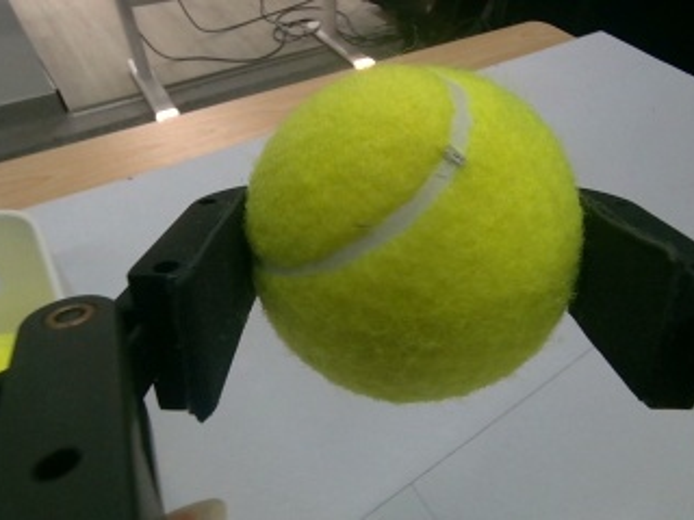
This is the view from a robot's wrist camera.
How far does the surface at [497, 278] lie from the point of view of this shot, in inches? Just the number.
3.1
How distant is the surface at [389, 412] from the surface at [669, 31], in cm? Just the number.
132.2
